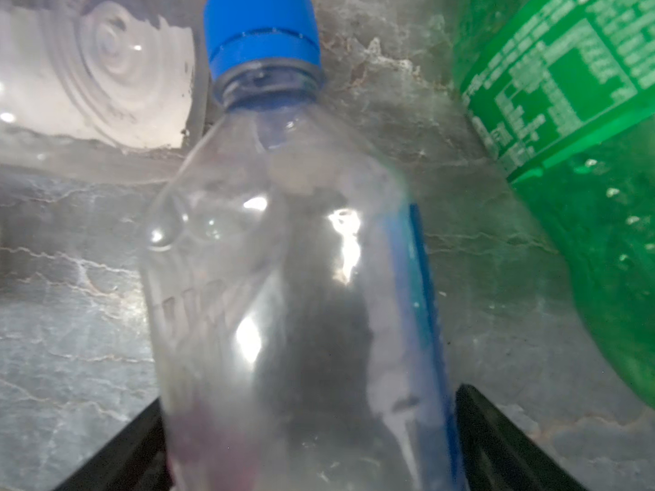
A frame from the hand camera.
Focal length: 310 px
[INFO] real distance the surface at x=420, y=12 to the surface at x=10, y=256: 182 millimeters
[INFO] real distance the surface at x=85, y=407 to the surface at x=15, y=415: 28 millimeters
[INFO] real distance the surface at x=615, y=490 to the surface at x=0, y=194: 261 millimeters
